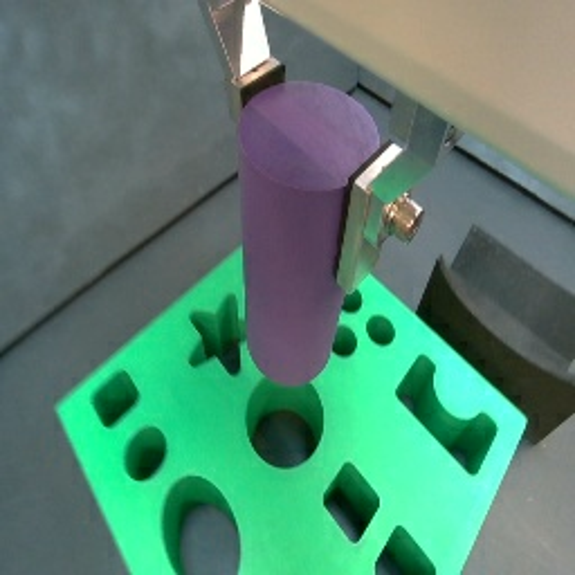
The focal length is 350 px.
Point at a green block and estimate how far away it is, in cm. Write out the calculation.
Location: (158, 394)
Endpoints: (57, 412), (519, 412)
Span in pixels = 519 − 57 = 462 px
Physical span ≈ 31.8 cm
Distance from the camera = focal length × physical span ÷ span in pixels = 350 × 31.8 ÷ 462 = 24.1 cm
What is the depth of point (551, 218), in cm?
41.3
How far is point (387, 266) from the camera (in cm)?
37.3
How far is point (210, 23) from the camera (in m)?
0.12
